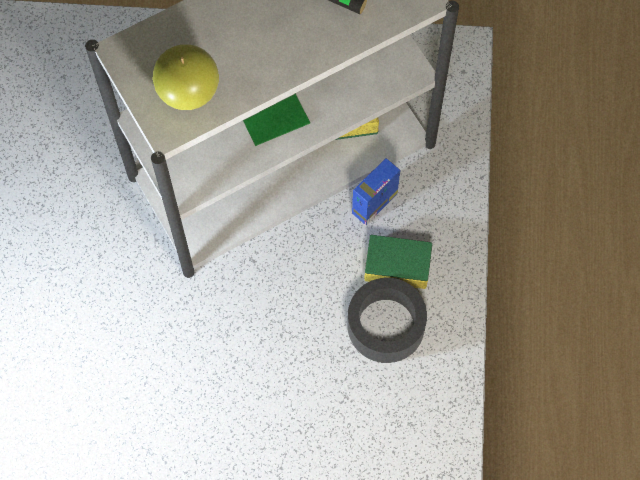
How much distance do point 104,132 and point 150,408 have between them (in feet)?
1.389

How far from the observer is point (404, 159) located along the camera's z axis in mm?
2016

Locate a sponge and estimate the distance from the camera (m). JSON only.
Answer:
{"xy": [398, 260], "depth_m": 1.918}

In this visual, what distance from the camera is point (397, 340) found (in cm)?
186.6

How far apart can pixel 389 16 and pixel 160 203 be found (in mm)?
492

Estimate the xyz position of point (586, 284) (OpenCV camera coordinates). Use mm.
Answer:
(535, 89, 2789)

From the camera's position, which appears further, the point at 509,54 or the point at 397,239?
the point at 509,54

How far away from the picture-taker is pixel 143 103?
1620mm

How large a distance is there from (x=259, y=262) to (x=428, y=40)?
43.4 centimetres

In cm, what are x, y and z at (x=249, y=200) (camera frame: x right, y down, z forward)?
(-10.0, -5.6, 197.7)

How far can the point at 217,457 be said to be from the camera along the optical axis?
1.857m

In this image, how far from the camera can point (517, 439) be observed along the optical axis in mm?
2674

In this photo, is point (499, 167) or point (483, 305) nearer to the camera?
point (483, 305)

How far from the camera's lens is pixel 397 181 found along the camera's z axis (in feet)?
6.384

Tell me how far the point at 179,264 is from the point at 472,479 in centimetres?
50.4

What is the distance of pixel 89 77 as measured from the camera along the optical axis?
206.7 centimetres

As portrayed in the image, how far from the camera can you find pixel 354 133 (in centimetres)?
199.9

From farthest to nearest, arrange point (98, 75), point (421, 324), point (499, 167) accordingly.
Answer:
point (499, 167)
point (421, 324)
point (98, 75)
